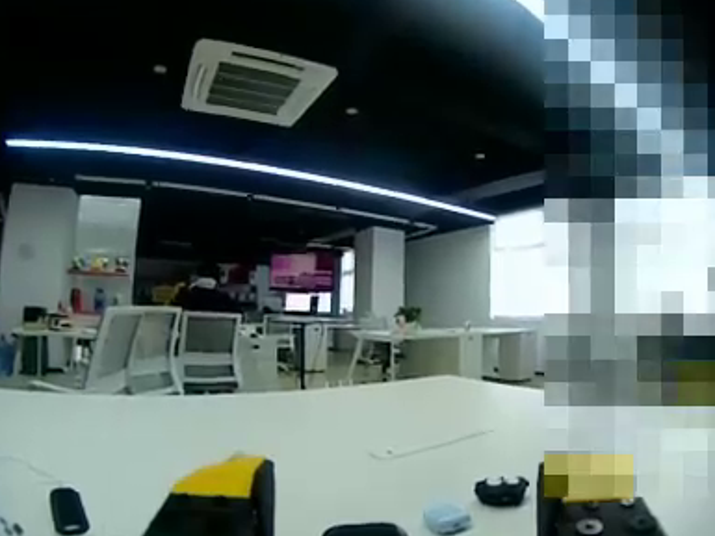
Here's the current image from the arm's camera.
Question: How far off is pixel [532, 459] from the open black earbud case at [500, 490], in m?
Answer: My estimate is 0.195 metres.

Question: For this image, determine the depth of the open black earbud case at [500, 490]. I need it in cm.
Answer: Depth: 43.3 centimetres.

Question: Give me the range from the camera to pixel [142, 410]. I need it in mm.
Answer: 837 millimetres from the camera.

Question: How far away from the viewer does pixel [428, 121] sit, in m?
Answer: Maybe 3.232 metres.

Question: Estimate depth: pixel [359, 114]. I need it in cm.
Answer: It's 313.5 centimetres away.

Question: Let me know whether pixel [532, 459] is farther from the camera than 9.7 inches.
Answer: yes

